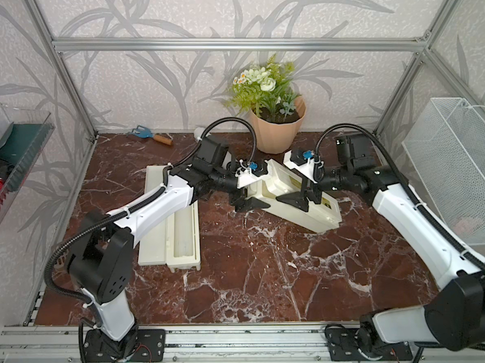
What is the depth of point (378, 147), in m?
0.604
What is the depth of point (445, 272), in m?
0.439
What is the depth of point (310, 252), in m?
0.912
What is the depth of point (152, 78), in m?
1.083
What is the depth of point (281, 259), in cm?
89.6
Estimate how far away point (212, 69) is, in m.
1.056
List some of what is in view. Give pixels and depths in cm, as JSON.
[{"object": "blue garden trowel", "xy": [139, 131], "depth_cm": 124.4}, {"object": "white wire basket", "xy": [479, 187], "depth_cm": 64.5}]
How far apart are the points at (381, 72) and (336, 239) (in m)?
0.609
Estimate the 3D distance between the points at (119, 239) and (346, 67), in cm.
95.0
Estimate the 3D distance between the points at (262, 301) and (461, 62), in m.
0.878
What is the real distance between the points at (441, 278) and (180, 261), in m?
0.583
